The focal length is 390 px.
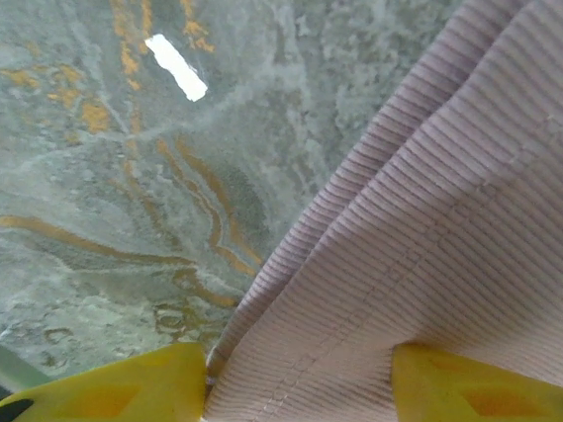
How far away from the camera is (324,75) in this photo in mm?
60

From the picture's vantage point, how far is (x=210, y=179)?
72 millimetres

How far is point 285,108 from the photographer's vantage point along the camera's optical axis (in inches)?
2.50

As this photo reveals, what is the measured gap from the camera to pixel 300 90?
6.2 centimetres

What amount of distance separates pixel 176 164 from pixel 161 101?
0.038 feet

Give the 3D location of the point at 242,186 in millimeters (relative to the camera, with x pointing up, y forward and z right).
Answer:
(5, 72, -7)

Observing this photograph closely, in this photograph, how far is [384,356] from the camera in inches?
3.42

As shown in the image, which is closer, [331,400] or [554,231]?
[554,231]

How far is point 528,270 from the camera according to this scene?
0.235 feet

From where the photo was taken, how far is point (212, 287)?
0.086 metres

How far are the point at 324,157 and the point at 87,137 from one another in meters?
0.042

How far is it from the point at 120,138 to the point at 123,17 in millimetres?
20

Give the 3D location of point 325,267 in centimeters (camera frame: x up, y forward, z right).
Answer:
(-1.1, 7.5, 0.8)

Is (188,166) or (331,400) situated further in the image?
(331,400)

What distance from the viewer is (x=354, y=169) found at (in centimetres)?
6.7

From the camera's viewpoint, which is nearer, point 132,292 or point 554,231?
point 554,231

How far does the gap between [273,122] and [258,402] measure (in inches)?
2.71

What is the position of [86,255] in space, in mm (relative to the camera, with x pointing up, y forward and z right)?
(-10, 85, -42)

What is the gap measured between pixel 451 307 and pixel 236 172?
5.1cm

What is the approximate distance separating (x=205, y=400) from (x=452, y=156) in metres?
0.078

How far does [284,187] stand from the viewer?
71 millimetres
